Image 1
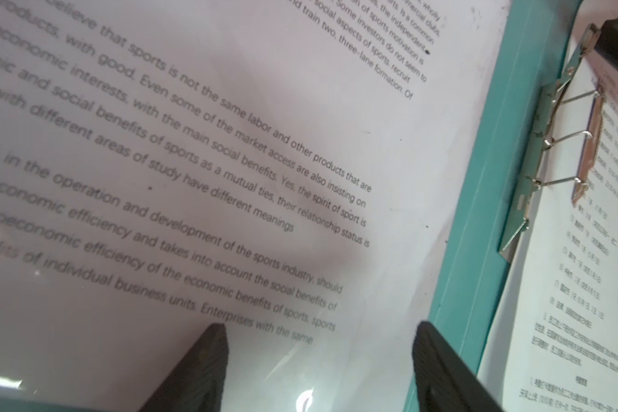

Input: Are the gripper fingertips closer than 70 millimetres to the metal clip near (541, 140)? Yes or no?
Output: no
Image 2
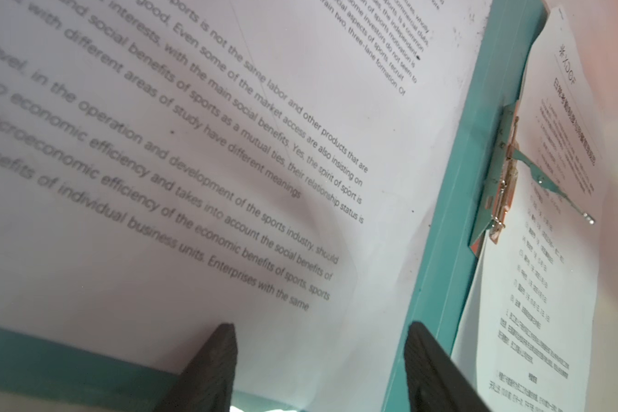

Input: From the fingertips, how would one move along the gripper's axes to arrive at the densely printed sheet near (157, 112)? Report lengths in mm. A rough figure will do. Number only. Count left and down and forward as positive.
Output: 44, -62, 24
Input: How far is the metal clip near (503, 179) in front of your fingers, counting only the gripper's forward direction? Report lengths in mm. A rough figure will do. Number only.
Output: 105
